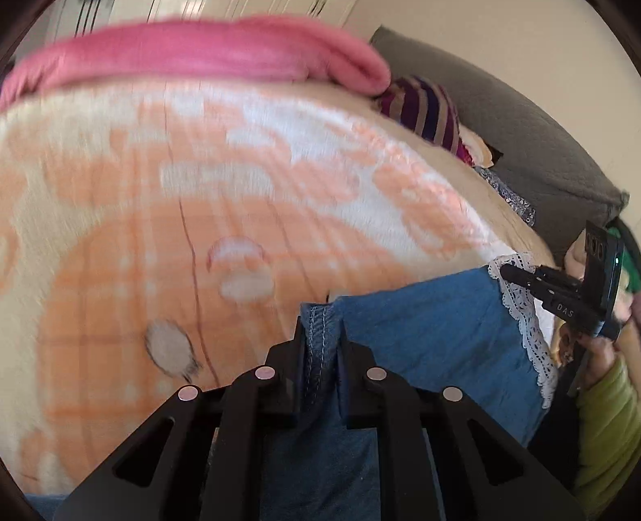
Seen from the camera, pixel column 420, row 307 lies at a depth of 17 centimeters.
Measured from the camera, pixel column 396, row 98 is 87 centimeters away.
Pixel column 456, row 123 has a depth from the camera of 89 centimeters.
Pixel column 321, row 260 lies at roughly 19 centimeters from the camera.
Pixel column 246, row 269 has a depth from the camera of 16 centimeters.
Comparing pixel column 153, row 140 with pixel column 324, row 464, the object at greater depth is pixel column 153, row 140.
